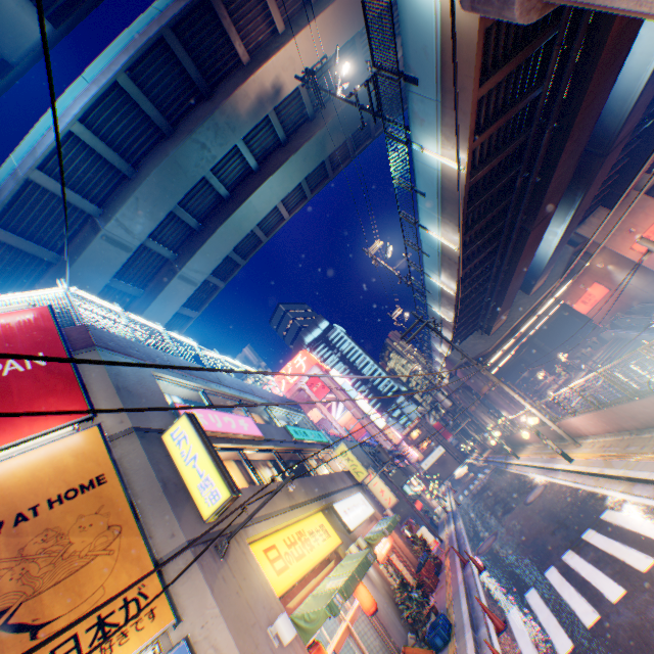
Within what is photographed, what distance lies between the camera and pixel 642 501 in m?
8.12

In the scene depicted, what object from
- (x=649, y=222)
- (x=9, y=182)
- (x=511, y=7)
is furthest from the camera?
(x=649, y=222)

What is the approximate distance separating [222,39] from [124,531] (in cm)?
2224

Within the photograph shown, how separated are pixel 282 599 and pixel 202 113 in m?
21.8

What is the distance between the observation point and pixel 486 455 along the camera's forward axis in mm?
40531

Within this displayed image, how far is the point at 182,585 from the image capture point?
6.03 m

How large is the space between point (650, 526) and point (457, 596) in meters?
7.86

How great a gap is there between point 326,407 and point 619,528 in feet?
162

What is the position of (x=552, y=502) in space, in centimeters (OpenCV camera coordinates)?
(874, 680, 1268)

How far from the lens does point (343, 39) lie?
19.8m

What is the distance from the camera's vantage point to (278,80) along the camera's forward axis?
18.9 meters

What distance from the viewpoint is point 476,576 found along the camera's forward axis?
12.8 meters

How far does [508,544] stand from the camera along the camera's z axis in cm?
1288

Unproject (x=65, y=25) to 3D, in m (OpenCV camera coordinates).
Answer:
(-11.43, -13.22, 14.32)

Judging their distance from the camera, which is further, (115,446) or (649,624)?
(115,446)

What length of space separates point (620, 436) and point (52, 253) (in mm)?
27839

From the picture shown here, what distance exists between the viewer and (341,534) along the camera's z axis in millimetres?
13117

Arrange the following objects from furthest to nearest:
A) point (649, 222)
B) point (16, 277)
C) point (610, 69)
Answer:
1. point (649, 222)
2. point (16, 277)
3. point (610, 69)

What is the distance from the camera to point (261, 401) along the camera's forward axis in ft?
57.0

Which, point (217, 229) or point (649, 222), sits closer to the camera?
point (217, 229)

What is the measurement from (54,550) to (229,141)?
20144mm

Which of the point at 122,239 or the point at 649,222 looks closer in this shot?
the point at 122,239

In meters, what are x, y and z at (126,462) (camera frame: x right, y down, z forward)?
(-4.48, 3.02, 7.30)
